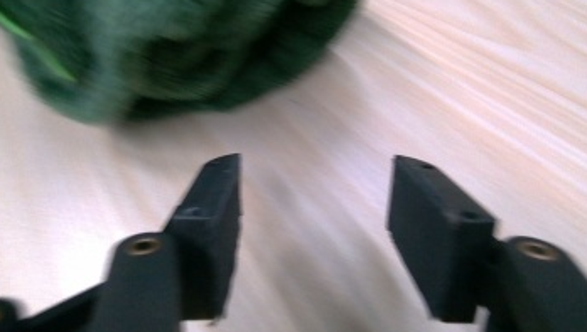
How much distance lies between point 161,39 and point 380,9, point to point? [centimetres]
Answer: 11.4
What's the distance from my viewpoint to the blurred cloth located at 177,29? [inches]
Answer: 4.3
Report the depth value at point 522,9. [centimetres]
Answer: 17.4
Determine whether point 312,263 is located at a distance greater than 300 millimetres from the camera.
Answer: no
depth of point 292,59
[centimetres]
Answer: 16.1
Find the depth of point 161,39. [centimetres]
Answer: 11.5
